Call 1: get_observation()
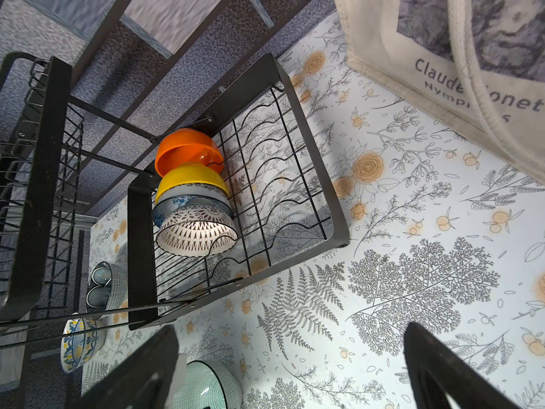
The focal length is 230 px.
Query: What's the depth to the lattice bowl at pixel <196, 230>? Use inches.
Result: 15.9
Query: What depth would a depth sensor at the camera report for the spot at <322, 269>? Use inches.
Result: 12.0
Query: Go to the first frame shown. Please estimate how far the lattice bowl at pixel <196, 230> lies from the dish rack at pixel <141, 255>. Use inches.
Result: 6.3
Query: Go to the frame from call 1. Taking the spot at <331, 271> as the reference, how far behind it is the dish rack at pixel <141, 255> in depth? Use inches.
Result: 7.2
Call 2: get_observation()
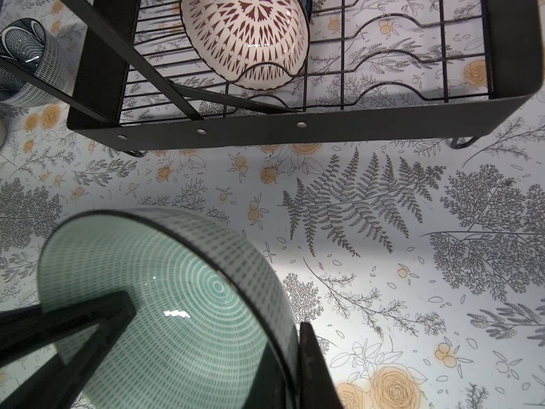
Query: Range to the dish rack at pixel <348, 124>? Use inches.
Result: 7.1
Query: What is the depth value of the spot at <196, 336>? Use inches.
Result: 5.1
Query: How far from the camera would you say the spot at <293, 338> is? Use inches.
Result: 3.0
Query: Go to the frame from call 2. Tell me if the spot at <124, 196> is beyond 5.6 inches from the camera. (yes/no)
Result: yes
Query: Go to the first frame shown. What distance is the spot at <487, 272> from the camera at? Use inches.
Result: 8.2
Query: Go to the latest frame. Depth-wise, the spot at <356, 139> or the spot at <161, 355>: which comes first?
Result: spot at <161, 355>
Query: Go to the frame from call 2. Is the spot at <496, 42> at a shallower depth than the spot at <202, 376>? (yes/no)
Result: no
